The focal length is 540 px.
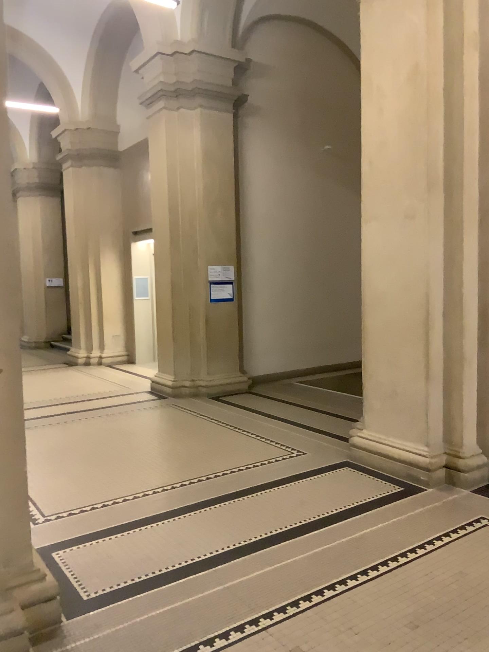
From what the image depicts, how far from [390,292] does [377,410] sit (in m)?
0.99

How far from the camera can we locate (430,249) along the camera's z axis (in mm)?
4105

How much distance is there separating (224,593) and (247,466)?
184 cm

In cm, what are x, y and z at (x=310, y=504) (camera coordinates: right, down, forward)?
(46, 128, 374)

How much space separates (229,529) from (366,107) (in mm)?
3387

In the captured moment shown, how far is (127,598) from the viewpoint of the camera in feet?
8.77

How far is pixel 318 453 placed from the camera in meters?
4.77

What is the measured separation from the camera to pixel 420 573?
283 cm

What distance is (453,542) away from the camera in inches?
124

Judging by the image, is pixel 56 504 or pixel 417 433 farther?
pixel 417 433

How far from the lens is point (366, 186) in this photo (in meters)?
4.47

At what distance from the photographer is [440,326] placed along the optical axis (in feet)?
13.6

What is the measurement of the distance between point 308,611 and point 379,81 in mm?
3783

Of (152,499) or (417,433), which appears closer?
(152,499)

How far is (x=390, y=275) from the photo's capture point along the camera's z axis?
14.2 ft

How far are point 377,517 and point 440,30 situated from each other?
11.3 feet

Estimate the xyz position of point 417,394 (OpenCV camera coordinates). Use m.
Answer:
(1.36, 0.59, 4.23)

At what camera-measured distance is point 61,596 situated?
2705 mm

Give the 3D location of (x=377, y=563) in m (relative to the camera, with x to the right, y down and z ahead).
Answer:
(0.72, 1.32, 2.93)

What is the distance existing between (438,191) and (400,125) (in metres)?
0.60
